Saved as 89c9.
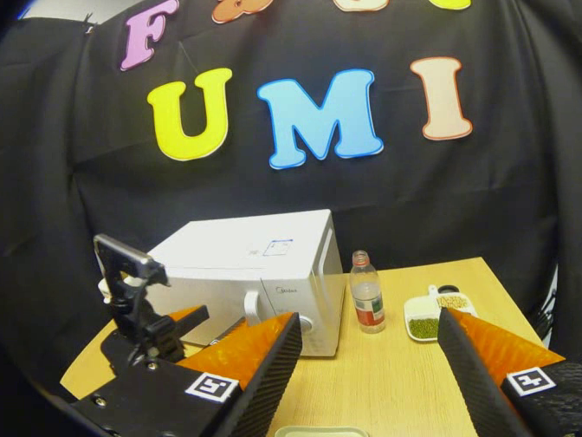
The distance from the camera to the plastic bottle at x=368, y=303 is 48.7 centimeters.
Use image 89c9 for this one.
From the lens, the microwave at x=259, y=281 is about 42.3 centimeters away.
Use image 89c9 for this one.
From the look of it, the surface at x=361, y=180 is 78.2 centimeters from the camera.
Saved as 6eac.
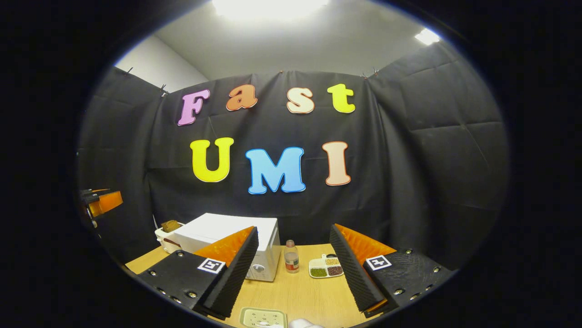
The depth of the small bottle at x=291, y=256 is 46.5 centimeters.
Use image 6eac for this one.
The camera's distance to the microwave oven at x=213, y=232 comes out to 46.1 centimeters.
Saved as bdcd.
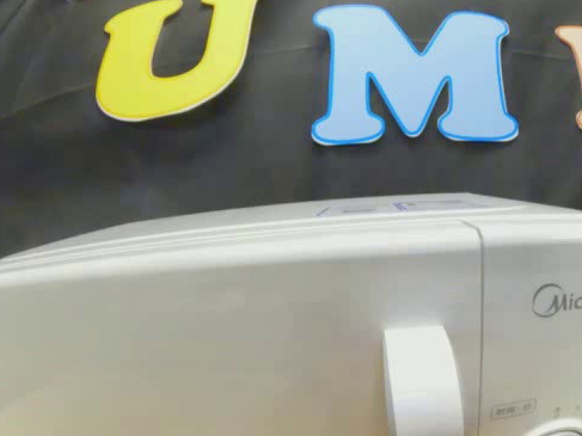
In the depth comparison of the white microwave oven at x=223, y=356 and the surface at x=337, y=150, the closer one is the white microwave oven at x=223, y=356.
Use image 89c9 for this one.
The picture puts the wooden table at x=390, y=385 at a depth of 38.4 centimeters.
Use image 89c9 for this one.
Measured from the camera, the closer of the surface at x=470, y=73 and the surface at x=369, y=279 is the surface at x=369, y=279.
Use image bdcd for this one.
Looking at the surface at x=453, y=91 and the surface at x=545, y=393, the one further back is the surface at x=453, y=91.
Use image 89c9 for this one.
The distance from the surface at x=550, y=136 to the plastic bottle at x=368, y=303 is 72.4 centimeters.
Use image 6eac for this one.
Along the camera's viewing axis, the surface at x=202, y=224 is 51.6 centimeters out.
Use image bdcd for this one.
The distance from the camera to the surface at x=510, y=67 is 58.9 centimeters.
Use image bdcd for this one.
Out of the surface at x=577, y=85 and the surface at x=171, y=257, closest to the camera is the surface at x=171, y=257.
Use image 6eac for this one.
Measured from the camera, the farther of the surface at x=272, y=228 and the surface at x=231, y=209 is the surface at x=231, y=209.
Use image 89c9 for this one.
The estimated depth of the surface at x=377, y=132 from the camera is 72.5 centimeters.
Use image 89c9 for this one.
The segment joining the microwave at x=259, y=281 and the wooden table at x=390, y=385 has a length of 30.7 centimeters.
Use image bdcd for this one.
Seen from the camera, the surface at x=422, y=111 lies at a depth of 60.2 centimeters.
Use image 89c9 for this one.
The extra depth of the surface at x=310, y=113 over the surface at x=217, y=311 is 27.4 centimeters.
